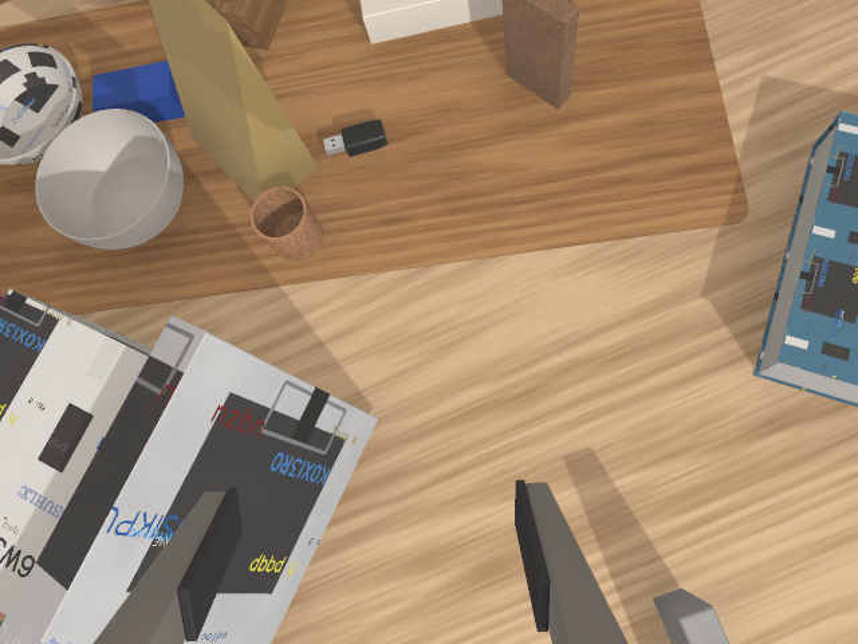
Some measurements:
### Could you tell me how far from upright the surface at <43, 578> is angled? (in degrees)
74 degrees.

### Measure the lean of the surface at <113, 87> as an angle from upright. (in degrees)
90 degrees.

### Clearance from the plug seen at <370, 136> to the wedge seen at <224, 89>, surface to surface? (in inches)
0.3 inches.

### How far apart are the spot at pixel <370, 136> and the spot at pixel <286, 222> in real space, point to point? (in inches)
2.8 inches.

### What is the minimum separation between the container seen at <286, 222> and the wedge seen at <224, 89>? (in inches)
0.4 inches.

